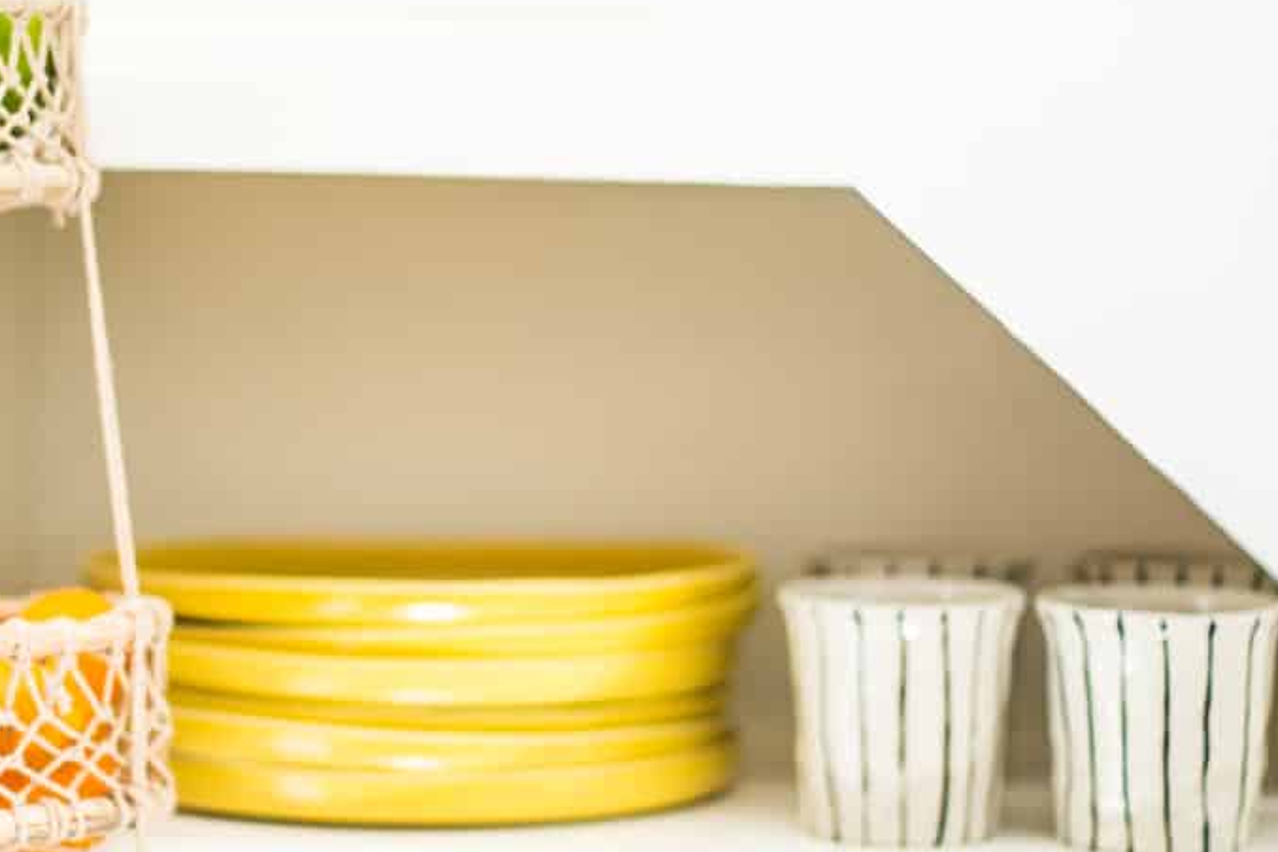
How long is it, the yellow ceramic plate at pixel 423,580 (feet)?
0.9 feet.
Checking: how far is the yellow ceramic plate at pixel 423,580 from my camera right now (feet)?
I'd estimate 6.3 feet.
